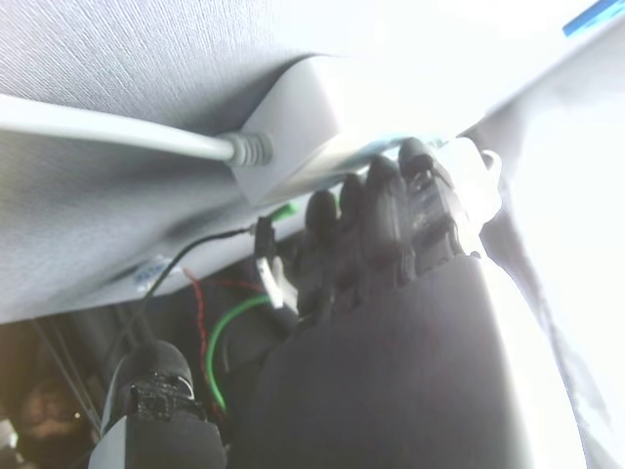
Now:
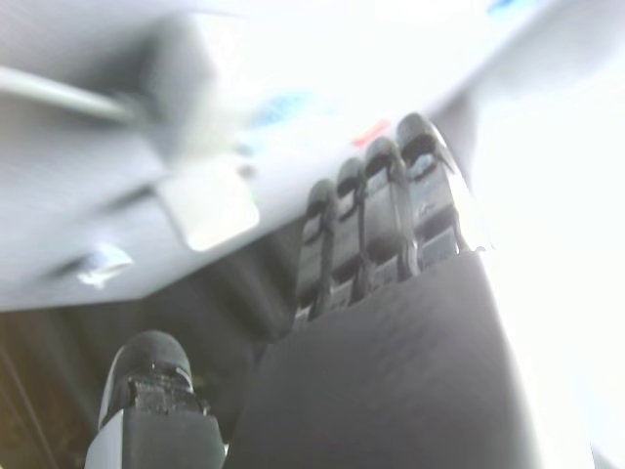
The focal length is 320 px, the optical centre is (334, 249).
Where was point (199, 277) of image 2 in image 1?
[230, 273]
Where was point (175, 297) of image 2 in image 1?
[206, 291]
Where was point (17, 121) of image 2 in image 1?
[126, 163]
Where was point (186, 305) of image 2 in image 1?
[216, 299]
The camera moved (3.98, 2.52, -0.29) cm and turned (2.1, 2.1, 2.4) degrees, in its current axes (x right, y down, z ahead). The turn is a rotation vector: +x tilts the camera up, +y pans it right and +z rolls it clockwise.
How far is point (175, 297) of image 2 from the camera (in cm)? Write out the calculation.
Same point in image 1: (206, 291)
Lens distortion: small
Without the rotation = (206, 291) rotated by (-2.1, -2.1, -2.4) degrees = (194, 309)
Shift in x = 194 - 175 = 19 px
Pixels from centre = 194 - 334 = -140 px
Depth = (focal length · move right - pixels from centre · move ahead) / shift = (320 · 3.98 - (-140) · (-0.29)) / 19 = (1273.6 - 40.6) / 19 = 1233 / 19 = 64.9 cm
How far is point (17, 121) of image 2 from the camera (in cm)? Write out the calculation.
Same point in image 1: (126, 163)
Lens distortion: too large to triangulate
Depth ≈ 12.1 cm
